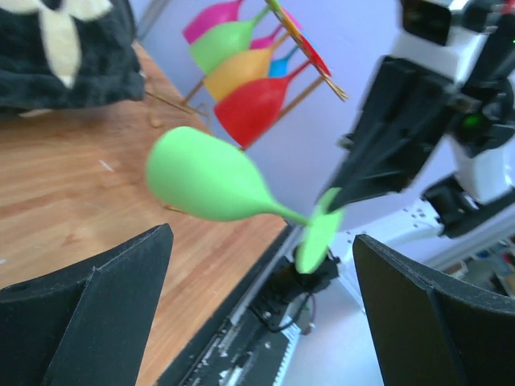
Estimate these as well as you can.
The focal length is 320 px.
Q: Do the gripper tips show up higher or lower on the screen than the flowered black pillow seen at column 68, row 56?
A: In the photo, the gripper tips appear lower than the flowered black pillow seen at column 68, row 56.
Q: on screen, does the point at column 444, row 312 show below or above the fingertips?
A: The point at column 444, row 312 appears below the fingertips in the photo.
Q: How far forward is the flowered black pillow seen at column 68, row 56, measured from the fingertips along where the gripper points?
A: Estimated 261mm.
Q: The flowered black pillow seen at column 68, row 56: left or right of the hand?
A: The flowered black pillow seen at column 68, row 56? left.
